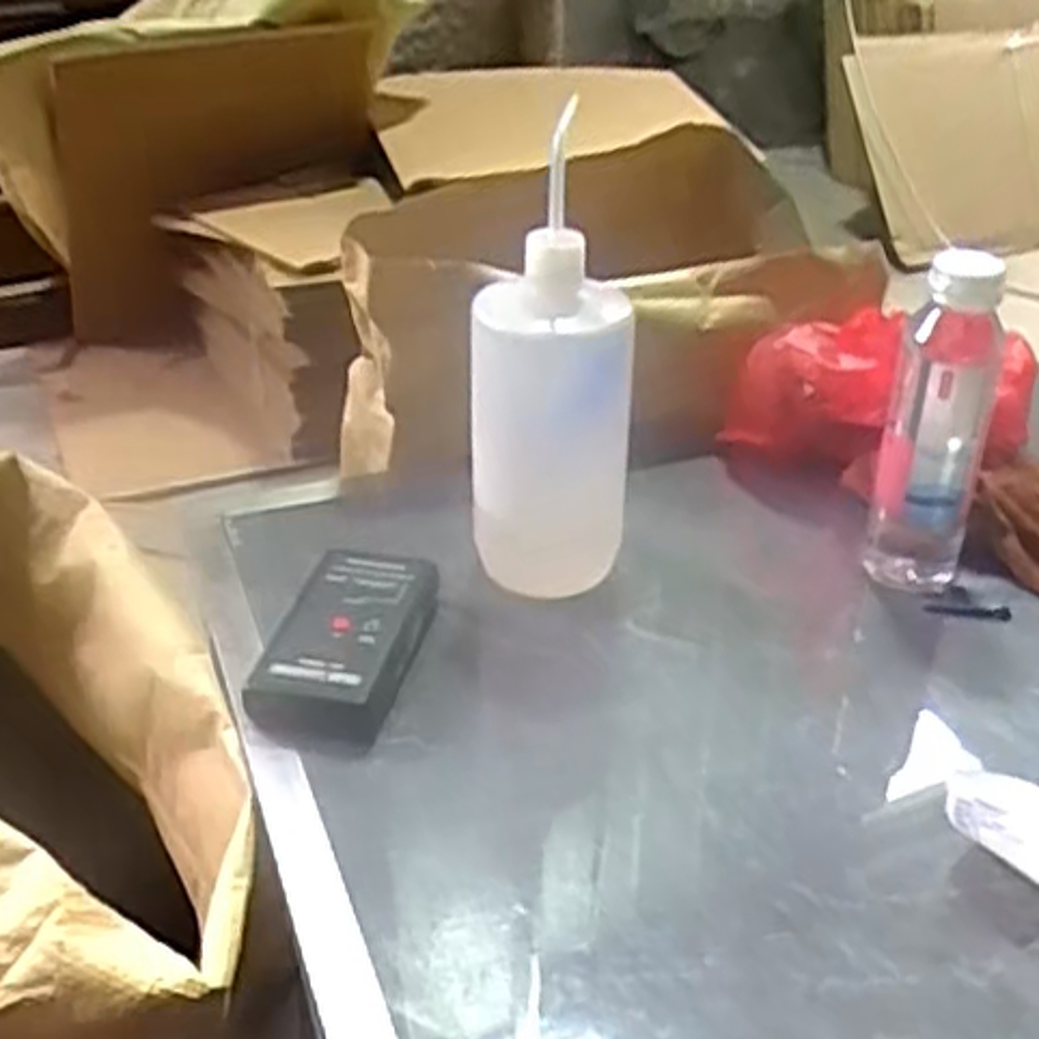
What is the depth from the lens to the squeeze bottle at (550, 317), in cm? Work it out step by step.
Edge pixels: (571, 98), (568, 598)
Physical size across the view ≈ 27.3 cm
Size in pixels = √((571 − 568)² + (598 − 98)²) = 500 px
Focal length ≈ 1280 px
Depth = focal length × physical size ÷ size in pixels = 1280 × 27.3 ÷ 500 = 69.9 cm
